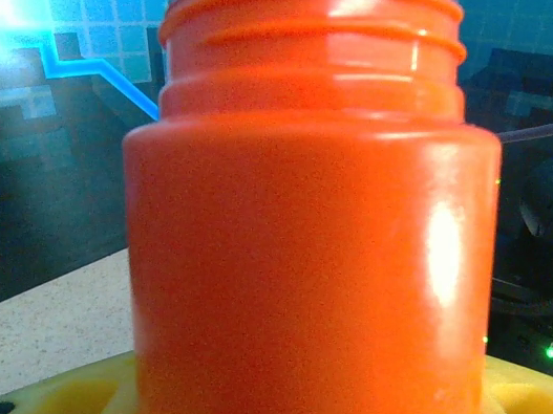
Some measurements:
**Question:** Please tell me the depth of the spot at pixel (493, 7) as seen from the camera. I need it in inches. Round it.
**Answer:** 22

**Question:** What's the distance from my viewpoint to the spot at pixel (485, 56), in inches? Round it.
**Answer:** 23

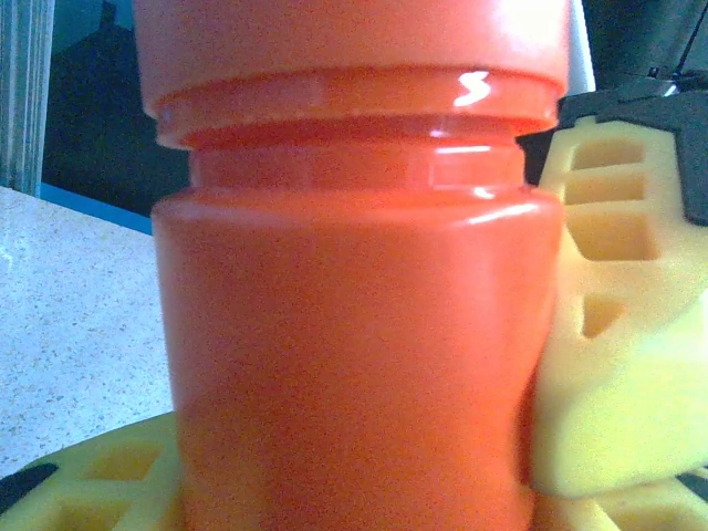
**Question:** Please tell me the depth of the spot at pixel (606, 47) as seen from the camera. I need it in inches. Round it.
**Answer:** 6

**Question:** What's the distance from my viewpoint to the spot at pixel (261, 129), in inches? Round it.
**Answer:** 2

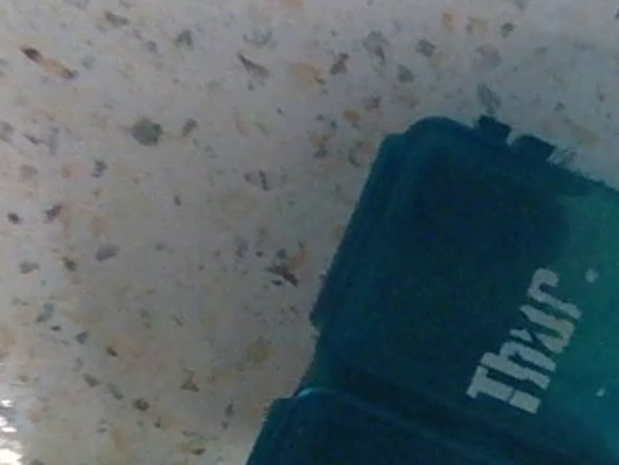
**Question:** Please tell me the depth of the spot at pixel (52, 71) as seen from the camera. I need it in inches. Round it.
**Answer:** 4

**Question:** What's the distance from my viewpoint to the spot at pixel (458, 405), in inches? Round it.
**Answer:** 3

